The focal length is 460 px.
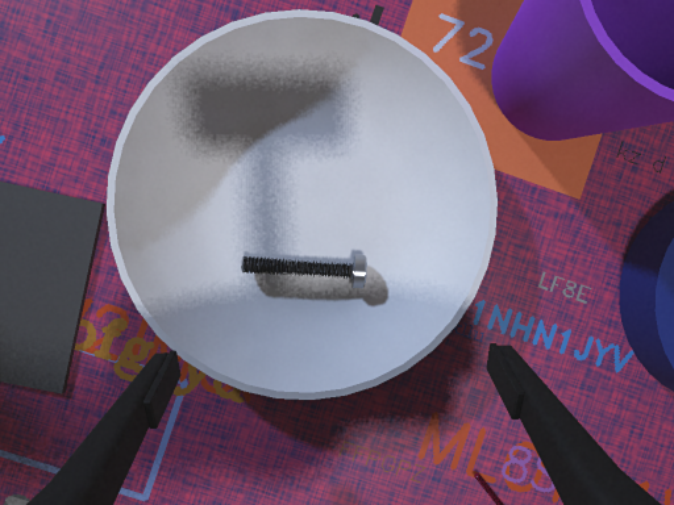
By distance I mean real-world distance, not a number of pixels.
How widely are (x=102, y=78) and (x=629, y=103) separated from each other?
21.4 centimetres

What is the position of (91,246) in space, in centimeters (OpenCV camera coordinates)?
(-11.3, -0.3, 21.0)

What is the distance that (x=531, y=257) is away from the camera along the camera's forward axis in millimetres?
221

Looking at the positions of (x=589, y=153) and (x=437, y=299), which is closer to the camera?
(x=437, y=299)

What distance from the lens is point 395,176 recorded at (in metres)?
0.214

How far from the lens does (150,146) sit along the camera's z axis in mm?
193

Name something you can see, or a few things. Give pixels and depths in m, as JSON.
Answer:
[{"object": "bolt", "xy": [312, 268], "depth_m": 0.203}, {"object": "bowl", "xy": [302, 186], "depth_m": 0.212}, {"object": "cup", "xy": [583, 70], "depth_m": 0.141}]

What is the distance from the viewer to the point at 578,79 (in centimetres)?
14.7

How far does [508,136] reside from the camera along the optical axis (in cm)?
22.0

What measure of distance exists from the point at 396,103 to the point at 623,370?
0.169 m

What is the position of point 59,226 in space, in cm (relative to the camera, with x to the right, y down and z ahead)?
(-12.7, -1.2, 20.9)

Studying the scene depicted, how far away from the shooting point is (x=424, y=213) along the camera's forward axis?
0.210 meters

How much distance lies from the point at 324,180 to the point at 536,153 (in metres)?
0.103

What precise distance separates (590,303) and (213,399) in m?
0.187

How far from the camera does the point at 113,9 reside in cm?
21.2

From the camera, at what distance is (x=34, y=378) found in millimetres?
209
